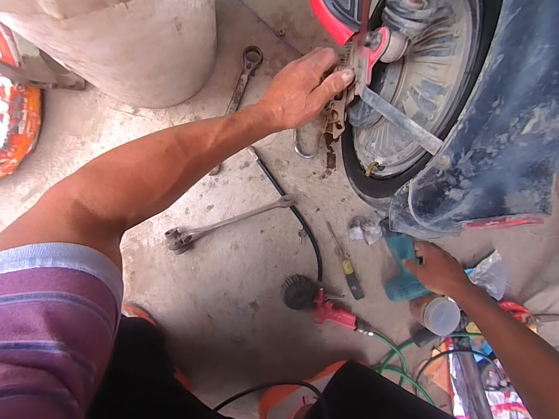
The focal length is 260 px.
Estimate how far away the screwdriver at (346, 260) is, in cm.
58.9
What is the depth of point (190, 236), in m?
0.51
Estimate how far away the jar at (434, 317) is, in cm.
61.0
